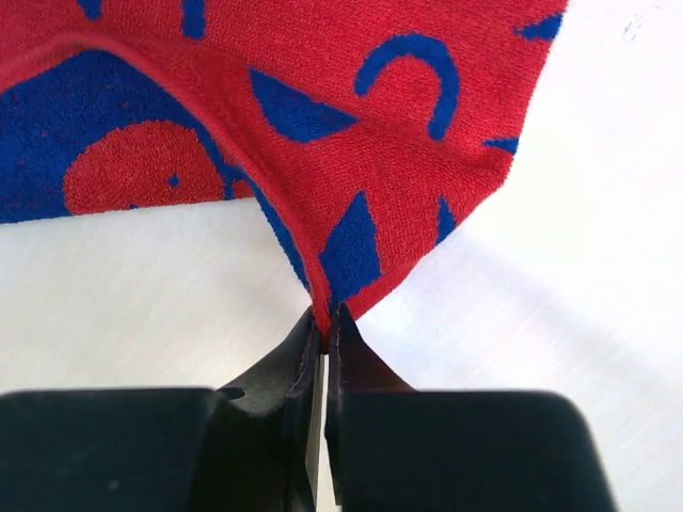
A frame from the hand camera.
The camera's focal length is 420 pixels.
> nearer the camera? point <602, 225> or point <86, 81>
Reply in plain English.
Should be point <86, 81>.
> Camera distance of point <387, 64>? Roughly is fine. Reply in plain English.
Around 0.14 metres.
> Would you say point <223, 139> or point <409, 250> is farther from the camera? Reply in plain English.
Point <409, 250> is further.
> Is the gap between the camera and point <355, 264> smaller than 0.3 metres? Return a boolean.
true
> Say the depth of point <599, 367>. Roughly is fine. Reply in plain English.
It's about 0.21 metres away.
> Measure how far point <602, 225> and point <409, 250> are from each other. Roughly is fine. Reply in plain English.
It comes to 0.09 metres.
